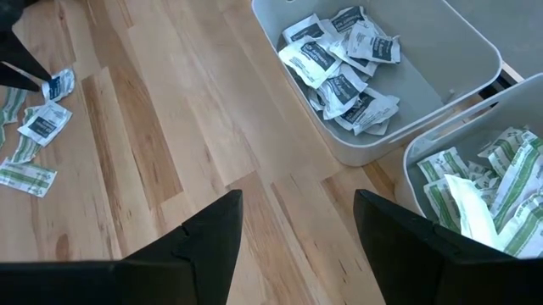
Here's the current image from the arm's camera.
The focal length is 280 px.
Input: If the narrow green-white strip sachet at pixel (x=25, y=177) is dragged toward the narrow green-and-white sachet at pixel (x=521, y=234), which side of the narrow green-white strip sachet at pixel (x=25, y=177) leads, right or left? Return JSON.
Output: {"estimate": "right"}
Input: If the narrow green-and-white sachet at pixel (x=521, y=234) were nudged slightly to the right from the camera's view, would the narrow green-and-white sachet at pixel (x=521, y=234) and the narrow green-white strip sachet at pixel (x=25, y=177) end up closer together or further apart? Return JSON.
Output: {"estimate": "further apart"}
